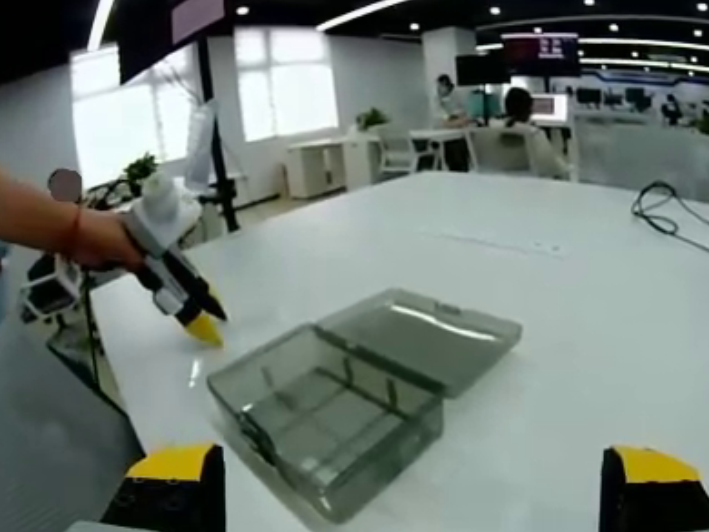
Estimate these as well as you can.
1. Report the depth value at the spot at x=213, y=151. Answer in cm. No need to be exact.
It's 103 cm away.
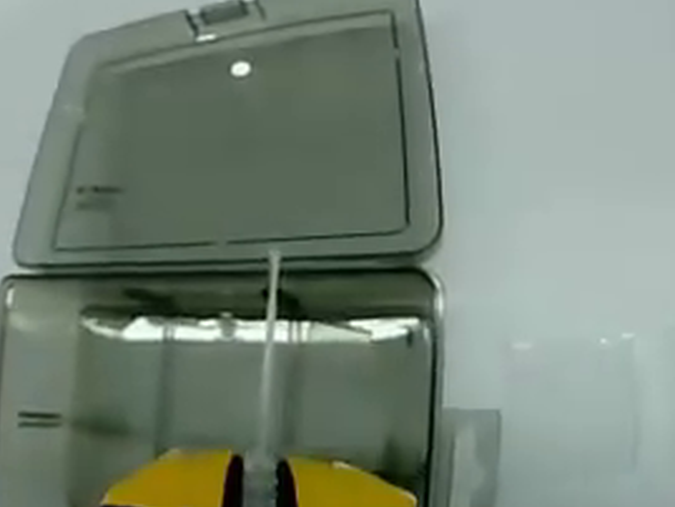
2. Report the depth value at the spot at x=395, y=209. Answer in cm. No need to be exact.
It's 16 cm away.
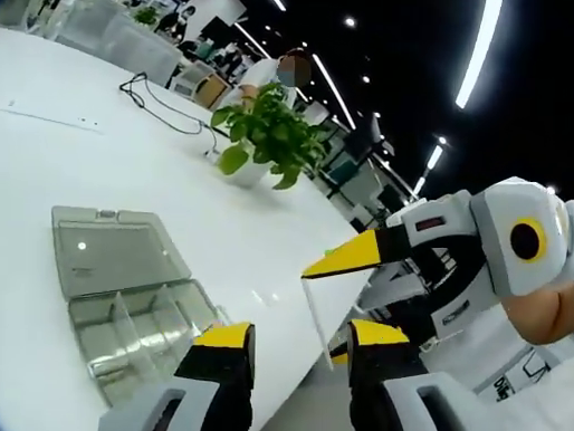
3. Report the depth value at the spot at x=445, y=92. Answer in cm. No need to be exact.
It's 255 cm away.
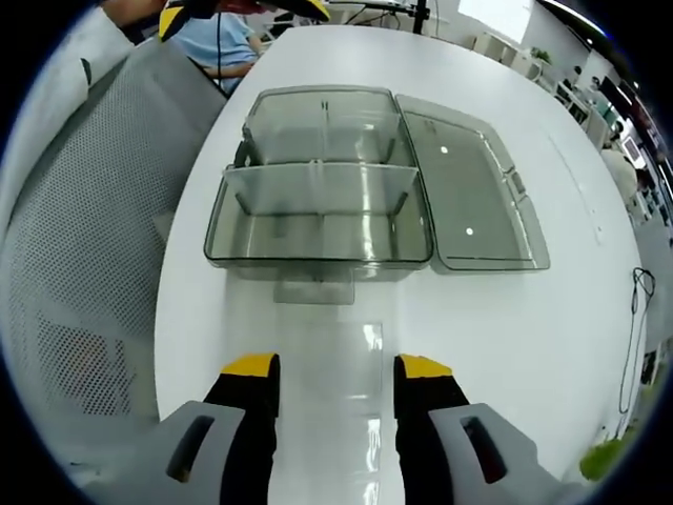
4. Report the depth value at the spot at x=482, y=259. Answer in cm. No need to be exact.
It's 12 cm away.
